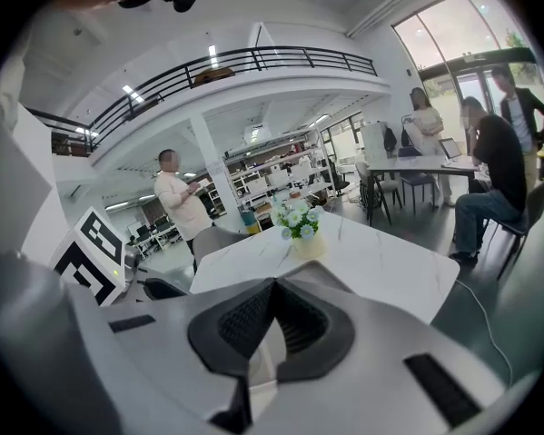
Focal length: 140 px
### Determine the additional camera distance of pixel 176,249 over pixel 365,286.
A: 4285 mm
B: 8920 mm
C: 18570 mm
A

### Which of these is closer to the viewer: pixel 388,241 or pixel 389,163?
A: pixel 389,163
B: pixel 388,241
B

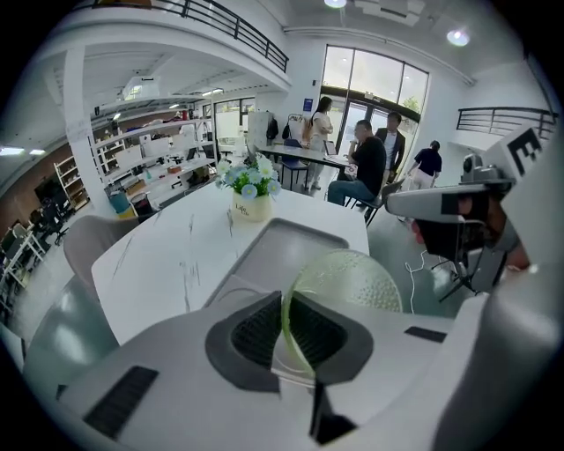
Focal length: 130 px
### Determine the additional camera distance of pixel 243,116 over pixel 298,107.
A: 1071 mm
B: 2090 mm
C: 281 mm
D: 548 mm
A

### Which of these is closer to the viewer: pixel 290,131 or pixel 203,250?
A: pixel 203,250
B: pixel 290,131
A

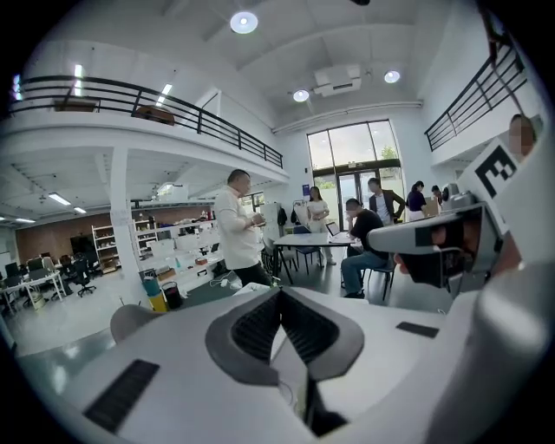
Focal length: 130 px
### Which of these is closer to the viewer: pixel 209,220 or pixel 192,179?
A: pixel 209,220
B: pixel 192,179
A

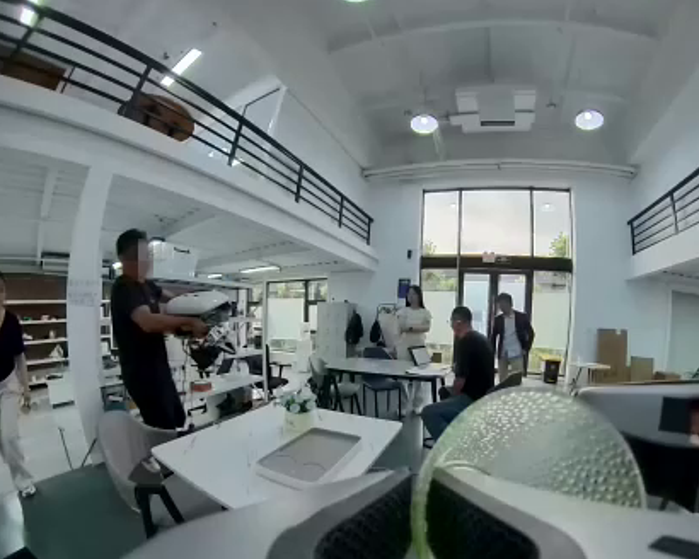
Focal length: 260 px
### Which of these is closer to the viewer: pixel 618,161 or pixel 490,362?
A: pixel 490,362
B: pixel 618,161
A

